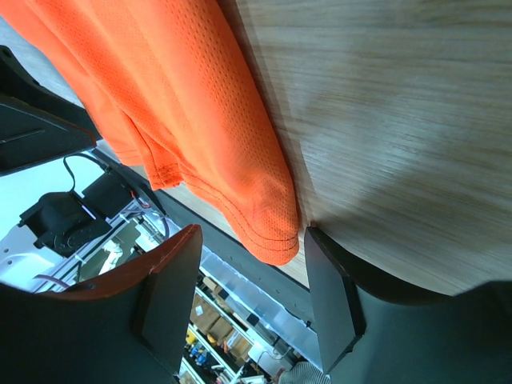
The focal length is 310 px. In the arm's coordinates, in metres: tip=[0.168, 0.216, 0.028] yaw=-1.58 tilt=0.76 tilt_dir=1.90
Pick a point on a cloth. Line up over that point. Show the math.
Cloth: pixel (212, 124)
Going straight down, the gripper lands at: (251, 229)
Offset right in the image ≈ -0.021 m
Offset up in the image ≈ 0.057 m
Image right, in the arm's axes = (cos(yaw), sin(yaw)) = (cos(-1.58), sin(-1.58)) = (-0.009, -1.000)
Image up, in the arm's axes = (-sin(yaw), cos(yaw)) = (1.000, -0.009)
Move = offset right · image right + offset up · image up = -0.021 · (-0.009, -1.000) + 0.057 · (1.000, -0.009) = (0.057, 0.020) m
Target = tip + move = (0.168, 0.216) + (0.057, 0.020) = (0.225, 0.236) m
Length of the move = √(0.057² + 0.020²) = 0.060 m
Lined up before the move (within 0.02 m)? 0.060 ≥ 0.02, so no
